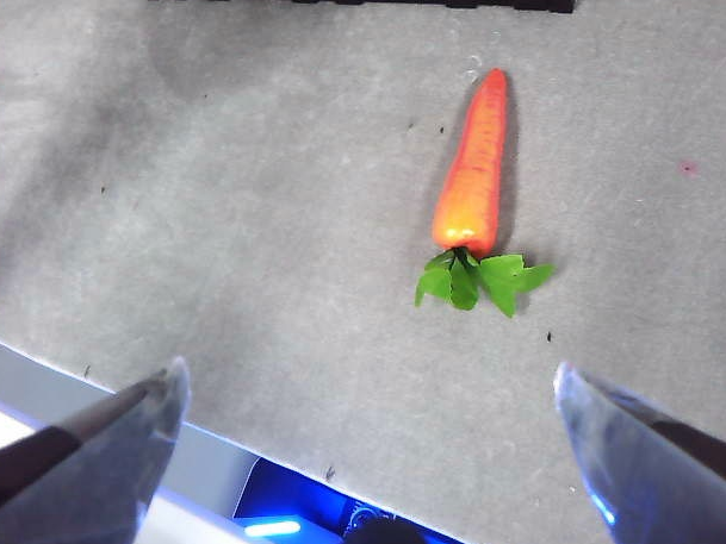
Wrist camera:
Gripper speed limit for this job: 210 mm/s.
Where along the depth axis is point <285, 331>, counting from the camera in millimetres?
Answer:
384
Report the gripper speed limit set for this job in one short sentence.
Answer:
The gripper speed limit is 210 mm/s.
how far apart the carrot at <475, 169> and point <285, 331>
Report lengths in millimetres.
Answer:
172
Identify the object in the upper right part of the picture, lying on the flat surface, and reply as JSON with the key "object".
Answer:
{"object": "carrot"}
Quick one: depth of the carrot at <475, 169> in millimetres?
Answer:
339
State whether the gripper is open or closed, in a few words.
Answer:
The gripper is open.
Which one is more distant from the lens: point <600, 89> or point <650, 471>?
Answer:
point <600, 89>
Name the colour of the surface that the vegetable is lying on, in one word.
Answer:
Gray
